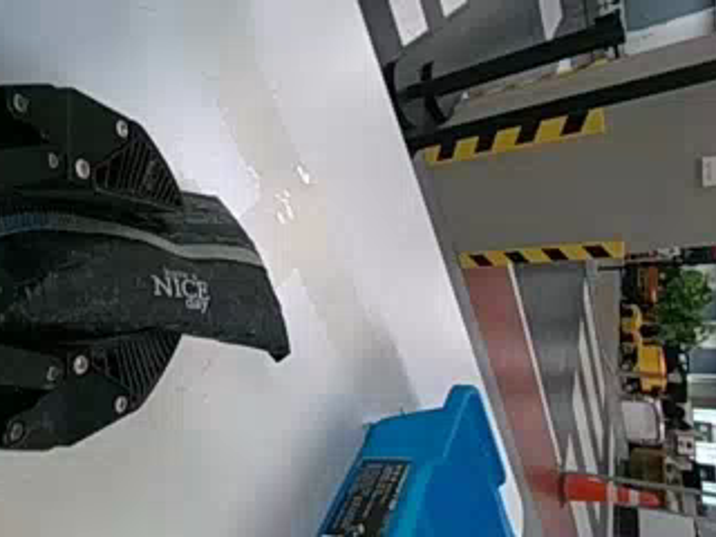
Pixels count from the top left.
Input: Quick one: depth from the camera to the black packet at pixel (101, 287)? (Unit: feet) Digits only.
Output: 0.4
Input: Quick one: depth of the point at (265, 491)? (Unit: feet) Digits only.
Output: 0.9
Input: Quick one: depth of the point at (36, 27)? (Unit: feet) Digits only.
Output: 0.6
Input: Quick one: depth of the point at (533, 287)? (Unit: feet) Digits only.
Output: 13.4
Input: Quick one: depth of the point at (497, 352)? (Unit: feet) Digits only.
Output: 10.5
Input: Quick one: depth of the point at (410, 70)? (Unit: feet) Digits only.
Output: 7.7
